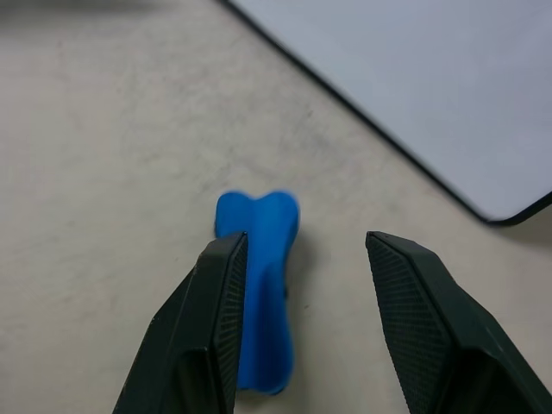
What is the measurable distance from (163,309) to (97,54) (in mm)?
182

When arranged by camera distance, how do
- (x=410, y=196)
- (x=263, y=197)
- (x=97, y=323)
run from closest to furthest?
(x=97, y=323), (x=263, y=197), (x=410, y=196)

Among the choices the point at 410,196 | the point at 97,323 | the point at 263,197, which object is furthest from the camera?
the point at 410,196

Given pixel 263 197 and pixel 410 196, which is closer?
pixel 263 197

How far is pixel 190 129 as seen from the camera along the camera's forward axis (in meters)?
0.177

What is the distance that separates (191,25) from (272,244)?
167 mm

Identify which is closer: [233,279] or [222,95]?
[233,279]

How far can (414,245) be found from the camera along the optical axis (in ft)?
0.280

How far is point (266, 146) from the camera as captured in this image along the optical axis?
18.0 centimetres

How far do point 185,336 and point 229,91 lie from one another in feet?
0.532

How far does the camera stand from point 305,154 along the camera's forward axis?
0.596ft

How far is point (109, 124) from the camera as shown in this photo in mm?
171

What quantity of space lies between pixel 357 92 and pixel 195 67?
0.096m

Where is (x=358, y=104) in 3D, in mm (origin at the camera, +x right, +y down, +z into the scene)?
(49, -57, 191)

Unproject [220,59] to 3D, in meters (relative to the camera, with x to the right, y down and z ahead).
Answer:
(-0.031, -0.091, 0.208)

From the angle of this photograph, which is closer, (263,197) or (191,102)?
(263,197)

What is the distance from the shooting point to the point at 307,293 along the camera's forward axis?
137mm

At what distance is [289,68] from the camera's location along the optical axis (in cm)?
21.3

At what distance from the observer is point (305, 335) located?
12.3 centimetres

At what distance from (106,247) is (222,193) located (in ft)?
0.175

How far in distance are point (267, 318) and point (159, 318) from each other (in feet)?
0.185

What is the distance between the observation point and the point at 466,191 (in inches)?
6.84

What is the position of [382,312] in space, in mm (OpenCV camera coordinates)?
(29, 28, 90)
